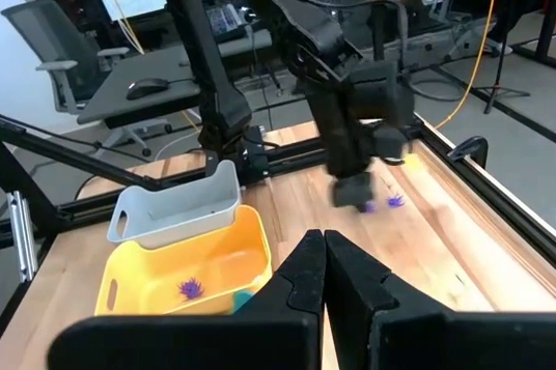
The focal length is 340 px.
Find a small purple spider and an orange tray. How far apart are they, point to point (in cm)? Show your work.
Small purple spider: pixel (190, 288), depth ≈ 46.5 cm
Orange tray: pixel (220, 258), depth ≈ 48.8 cm
Gap across the image ≈ 5.2 cm
Depth gap = 48.8 - 46.5 = 2.3 cm
Total distance = √(gap across the image² + depth gap²) = √(5.2² + 2.3²) = 5.7 cm
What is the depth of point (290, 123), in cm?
261.9
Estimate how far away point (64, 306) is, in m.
0.486
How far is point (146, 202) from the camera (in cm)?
58.3
